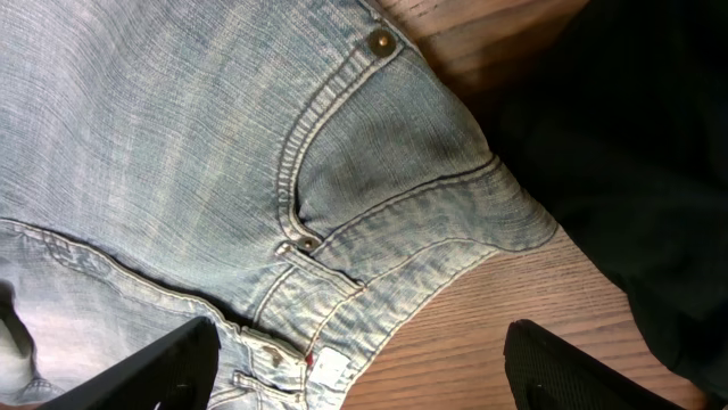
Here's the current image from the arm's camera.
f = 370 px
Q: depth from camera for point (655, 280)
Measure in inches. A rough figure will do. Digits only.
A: 6
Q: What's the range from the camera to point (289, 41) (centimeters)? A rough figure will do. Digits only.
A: 15
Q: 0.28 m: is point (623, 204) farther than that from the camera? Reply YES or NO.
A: NO
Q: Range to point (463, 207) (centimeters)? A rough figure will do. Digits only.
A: 16
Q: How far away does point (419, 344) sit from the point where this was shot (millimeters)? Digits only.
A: 228
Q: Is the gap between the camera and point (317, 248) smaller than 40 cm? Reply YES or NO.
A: YES
